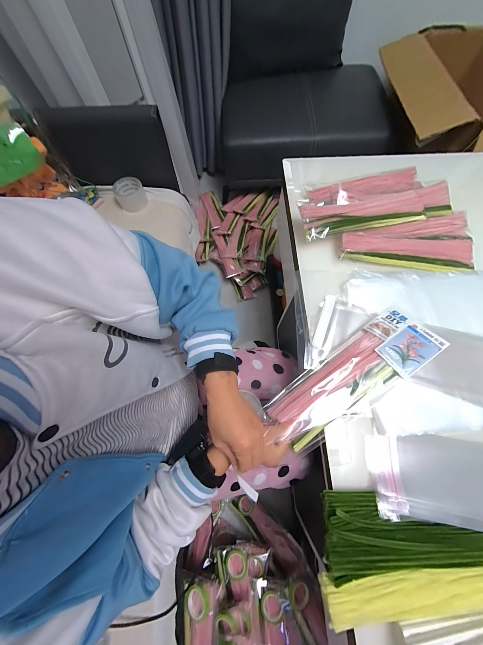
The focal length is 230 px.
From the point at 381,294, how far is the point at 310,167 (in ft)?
1.472

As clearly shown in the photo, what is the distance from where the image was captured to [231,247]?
108.6 cm

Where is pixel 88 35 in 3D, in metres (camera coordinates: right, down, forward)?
(-0.473, -0.883, 0.702)

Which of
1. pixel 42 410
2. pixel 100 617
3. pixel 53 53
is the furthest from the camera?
pixel 53 53

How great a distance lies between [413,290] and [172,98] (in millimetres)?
978

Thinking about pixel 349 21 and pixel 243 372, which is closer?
pixel 243 372

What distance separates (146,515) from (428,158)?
1.098 metres

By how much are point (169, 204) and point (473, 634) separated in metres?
1.137

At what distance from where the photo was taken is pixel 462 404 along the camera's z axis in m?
0.415

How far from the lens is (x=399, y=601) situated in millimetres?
321

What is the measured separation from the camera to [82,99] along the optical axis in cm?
68.1

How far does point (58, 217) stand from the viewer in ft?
0.699

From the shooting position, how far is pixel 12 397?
173 millimetres

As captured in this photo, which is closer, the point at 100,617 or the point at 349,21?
the point at 100,617

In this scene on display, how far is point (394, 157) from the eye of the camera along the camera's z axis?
0.683 metres

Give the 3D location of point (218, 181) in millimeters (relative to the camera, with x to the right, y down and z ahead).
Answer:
(-131, -815, 1320)

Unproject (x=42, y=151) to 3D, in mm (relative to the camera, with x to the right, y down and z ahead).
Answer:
(-570, -491, 652)

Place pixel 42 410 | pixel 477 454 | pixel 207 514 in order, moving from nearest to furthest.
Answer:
pixel 42 410 → pixel 207 514 → pixel 477 454

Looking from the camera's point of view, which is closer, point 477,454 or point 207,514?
point 207,514

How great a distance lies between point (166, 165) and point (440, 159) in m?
0.864

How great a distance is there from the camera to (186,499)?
13.09 inches

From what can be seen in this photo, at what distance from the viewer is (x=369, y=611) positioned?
1.032 ft

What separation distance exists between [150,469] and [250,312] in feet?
2.695
